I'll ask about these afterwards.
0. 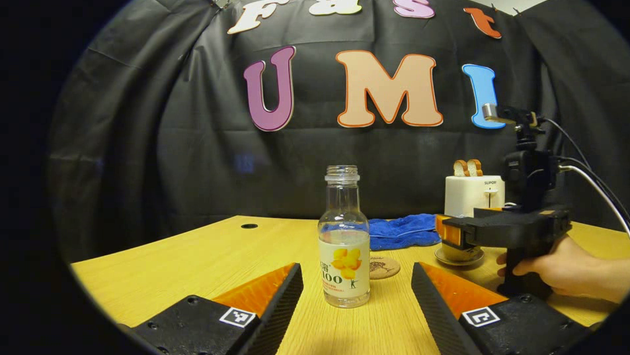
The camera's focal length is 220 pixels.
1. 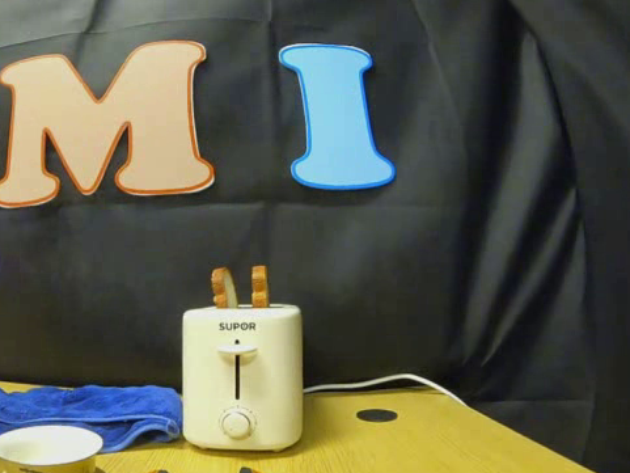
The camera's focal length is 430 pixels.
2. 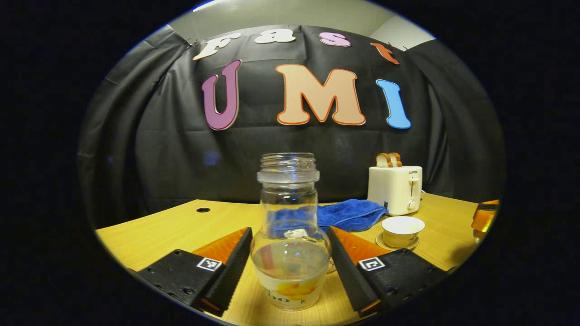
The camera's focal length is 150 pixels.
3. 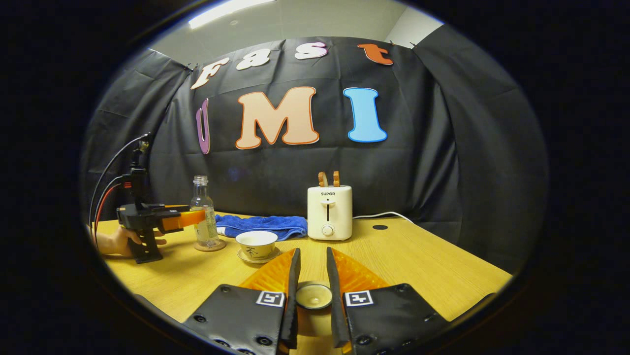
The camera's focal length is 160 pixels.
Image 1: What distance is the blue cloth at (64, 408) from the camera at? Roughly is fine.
0.40 m.
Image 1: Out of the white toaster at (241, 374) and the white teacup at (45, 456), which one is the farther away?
The white toaster.
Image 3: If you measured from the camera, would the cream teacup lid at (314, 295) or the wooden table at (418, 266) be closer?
The cream teacup lid.
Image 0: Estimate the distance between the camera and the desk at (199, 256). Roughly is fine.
0.38 m.
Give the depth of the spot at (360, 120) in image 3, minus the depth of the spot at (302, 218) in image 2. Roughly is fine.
0.50 m.
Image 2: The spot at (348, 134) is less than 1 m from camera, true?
Yes.
